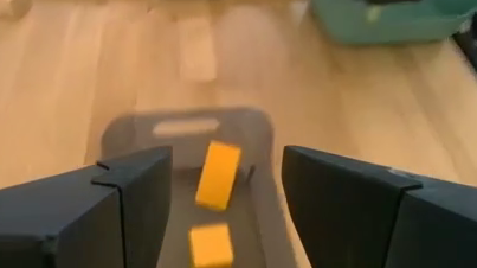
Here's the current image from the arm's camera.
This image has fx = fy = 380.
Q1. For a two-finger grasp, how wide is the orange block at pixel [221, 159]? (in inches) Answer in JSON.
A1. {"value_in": 1.1}

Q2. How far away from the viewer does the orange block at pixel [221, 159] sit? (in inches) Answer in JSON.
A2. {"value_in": 13.7}

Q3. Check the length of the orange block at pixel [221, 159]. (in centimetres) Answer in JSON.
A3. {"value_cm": 6.1}

